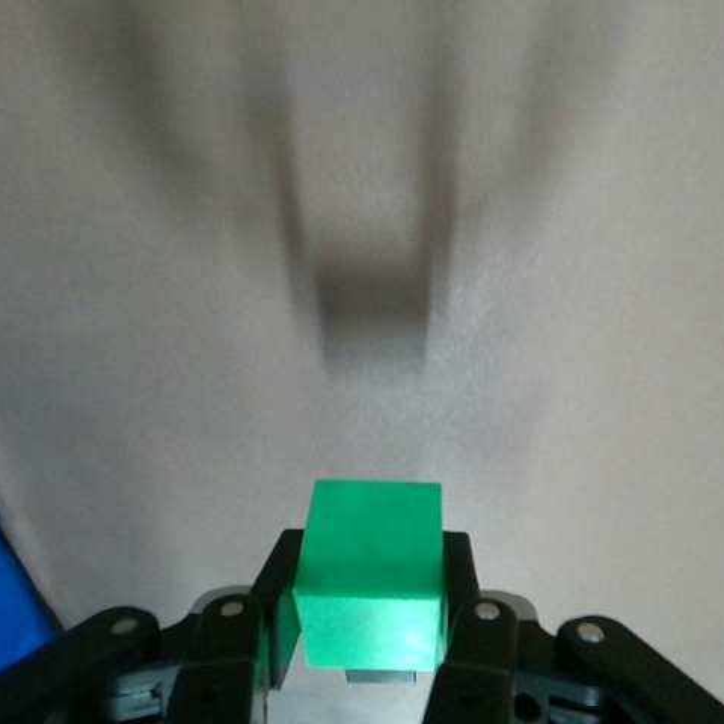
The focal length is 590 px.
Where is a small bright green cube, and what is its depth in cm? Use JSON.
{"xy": [370, 561], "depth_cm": 13.4}
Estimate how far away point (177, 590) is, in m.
0.297
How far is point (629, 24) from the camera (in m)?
0.135
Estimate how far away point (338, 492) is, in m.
0.153
